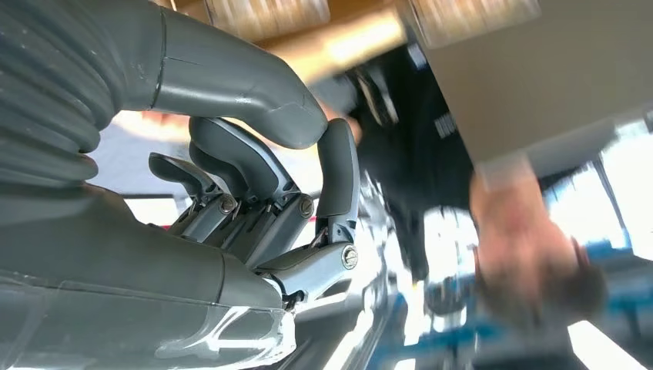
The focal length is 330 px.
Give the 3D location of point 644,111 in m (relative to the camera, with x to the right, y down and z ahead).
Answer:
(0.203, -0.049, 0.209)

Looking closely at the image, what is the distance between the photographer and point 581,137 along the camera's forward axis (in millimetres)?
221

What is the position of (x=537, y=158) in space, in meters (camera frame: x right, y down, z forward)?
(0.147, -0.021, 0.229)

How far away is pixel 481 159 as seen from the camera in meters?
0.24

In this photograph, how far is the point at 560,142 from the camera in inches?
8.85

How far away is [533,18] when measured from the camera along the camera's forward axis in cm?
26.0

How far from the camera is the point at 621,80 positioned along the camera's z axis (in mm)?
221

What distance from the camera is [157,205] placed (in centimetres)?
353.4

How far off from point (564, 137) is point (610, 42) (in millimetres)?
79

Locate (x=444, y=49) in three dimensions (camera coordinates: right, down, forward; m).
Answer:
(0.103, -0.120, 0.283)

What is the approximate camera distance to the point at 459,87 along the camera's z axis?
267 mm

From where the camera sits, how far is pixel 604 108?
0.22 m

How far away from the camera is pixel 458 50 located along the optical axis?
0.28m
